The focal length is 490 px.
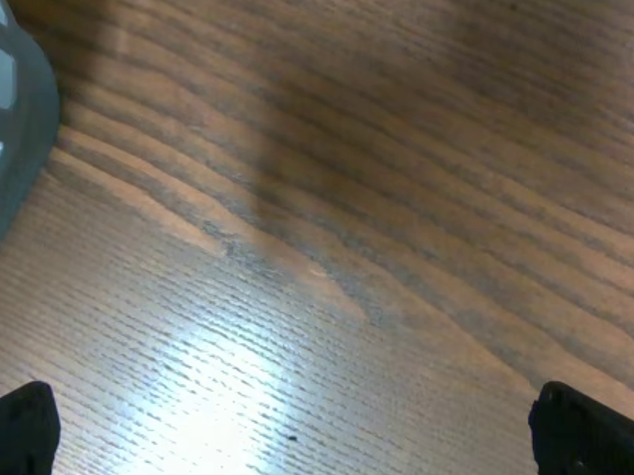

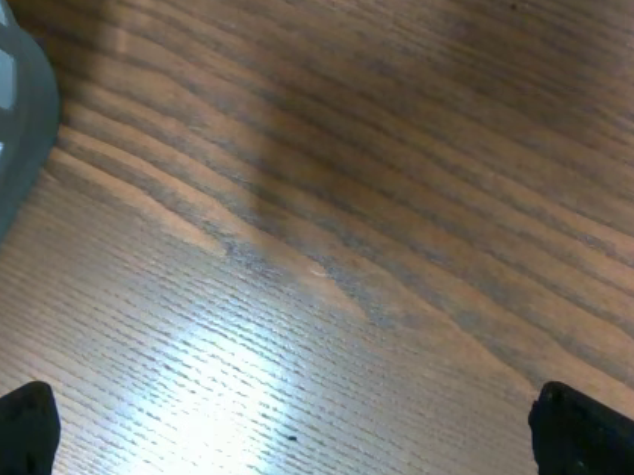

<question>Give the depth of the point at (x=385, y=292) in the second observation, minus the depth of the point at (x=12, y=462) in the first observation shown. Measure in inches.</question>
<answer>4.5</answer>
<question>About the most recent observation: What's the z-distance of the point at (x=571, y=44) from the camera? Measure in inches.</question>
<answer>7.3</answer>
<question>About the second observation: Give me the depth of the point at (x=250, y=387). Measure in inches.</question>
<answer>7.8</answer>
